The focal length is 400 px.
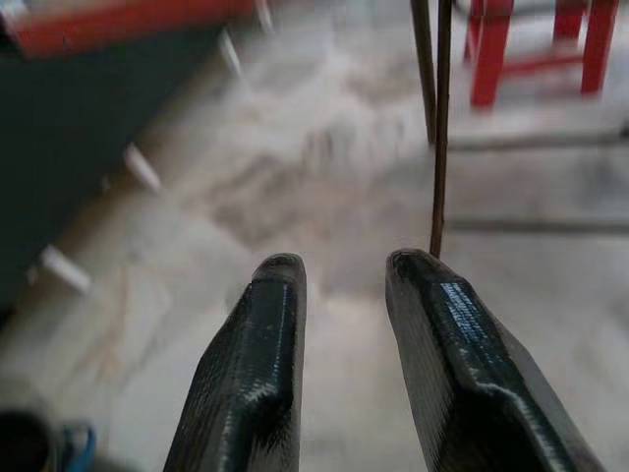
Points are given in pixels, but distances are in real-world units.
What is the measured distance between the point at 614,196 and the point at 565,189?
0.312 feet

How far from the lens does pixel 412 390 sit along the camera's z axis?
0.272ft

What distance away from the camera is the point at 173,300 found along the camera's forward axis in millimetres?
1025

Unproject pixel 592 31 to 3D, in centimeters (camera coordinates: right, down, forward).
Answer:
(62.3, -45.5, 89.2)

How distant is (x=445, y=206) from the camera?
0.959 m

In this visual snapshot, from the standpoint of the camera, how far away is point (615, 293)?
2.650ft

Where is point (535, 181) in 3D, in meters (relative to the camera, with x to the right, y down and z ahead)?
(0.519, -0.126, 0.935)

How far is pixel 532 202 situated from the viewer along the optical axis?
90.9 centimetres

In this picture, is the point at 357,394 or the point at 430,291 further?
the point at 357,394

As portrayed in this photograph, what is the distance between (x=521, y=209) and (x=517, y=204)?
1.7 centimetres

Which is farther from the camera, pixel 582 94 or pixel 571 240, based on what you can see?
pixel 582 94

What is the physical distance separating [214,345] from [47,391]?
44.78 inches

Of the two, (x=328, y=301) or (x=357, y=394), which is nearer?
(x=357, y=394)

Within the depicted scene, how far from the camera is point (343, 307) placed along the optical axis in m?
0.893

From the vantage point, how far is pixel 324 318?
35.01 inches

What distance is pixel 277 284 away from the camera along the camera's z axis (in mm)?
75

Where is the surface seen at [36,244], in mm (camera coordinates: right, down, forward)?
(-624, 21, 895)

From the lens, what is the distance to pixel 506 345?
2.37 inches

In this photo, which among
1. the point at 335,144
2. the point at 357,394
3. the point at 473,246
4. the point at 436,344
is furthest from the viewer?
the point at 335,144

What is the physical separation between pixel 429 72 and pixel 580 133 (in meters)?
0.441

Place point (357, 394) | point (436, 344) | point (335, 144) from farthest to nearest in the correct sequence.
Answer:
point (335, 144), point (357, 394), point (436, 344)

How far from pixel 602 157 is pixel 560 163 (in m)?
0.089

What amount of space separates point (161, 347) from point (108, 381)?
0.456 ft
